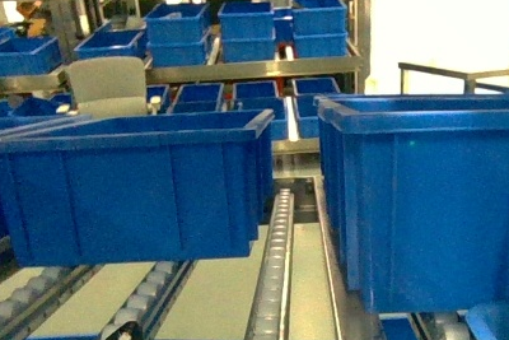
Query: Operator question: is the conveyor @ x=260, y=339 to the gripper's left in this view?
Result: yes
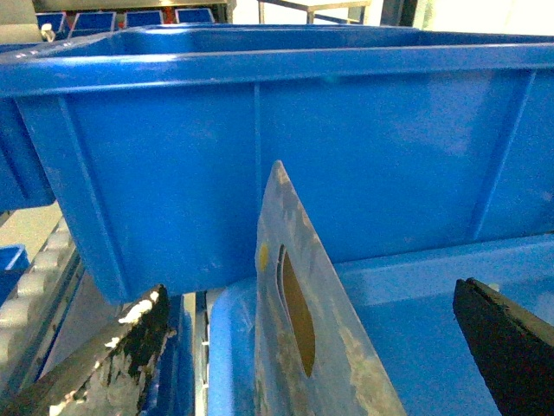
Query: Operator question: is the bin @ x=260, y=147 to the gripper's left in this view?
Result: yes
